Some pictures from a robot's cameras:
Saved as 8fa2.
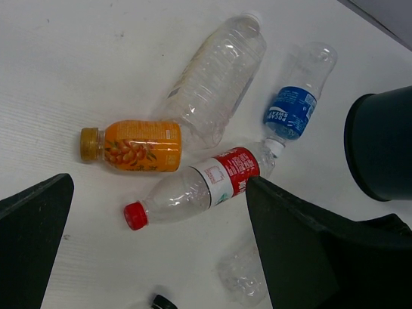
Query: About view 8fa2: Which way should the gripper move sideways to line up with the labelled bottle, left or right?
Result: left
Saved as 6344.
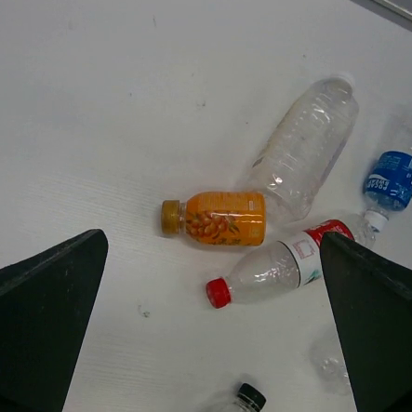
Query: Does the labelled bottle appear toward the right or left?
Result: right
